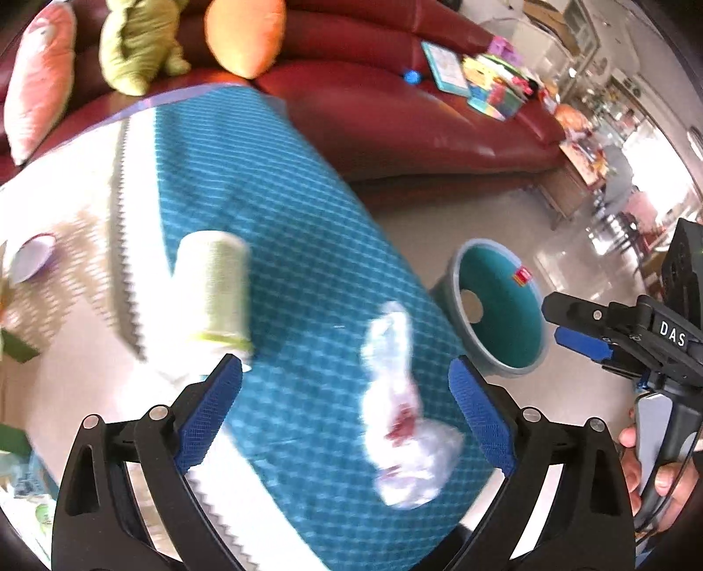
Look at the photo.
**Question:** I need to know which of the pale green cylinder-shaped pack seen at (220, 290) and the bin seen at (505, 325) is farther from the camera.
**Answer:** bin

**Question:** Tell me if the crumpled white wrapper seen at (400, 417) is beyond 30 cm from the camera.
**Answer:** No

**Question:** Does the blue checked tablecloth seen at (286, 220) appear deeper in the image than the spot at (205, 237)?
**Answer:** Yes

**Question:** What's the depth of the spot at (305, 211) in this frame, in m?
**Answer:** 0.258

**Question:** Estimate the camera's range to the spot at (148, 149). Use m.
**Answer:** 0.247

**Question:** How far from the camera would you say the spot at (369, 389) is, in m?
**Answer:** 0.178

